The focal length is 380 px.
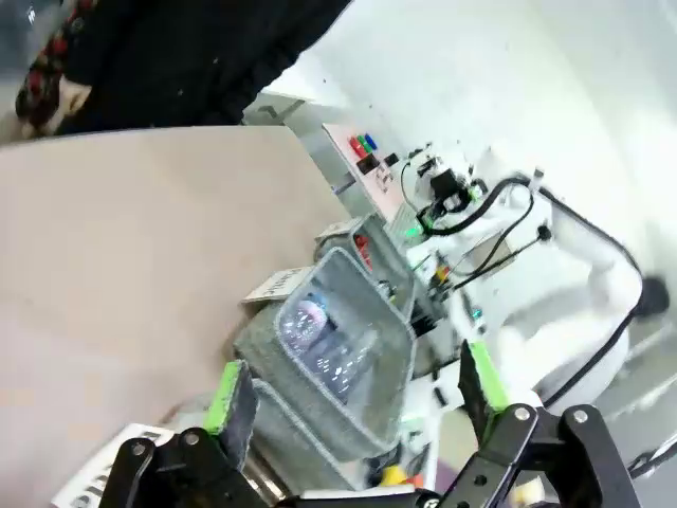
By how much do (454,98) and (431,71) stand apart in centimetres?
30.6

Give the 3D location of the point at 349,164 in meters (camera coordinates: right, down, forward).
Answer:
(0.052, -0.441, 1.746)

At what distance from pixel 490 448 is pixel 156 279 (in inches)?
15.54

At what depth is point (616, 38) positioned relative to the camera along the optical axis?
7.383ft

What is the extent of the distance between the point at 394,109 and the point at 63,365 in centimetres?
315.4

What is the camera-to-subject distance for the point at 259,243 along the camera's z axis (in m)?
0.613

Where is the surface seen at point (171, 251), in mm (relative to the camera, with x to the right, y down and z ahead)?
(-202, -10, 437)

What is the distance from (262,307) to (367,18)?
10.732 ft

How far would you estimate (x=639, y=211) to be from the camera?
2555 mm

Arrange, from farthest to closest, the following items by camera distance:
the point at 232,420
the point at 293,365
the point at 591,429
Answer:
the point at 293,365
the point at 232,420
the point at 591,429

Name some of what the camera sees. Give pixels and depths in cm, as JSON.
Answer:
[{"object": "Plastic basket", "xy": [360, 349], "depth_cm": 67.1}]

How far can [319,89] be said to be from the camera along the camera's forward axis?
189.9 cm

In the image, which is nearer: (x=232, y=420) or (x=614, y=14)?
(x=232, y=420)

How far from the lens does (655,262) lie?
2.566 metres

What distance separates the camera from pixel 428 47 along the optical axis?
283.2cm

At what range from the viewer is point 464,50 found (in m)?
2.757

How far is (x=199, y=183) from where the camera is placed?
1.800 ft

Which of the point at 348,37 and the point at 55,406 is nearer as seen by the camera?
the point at 55,406
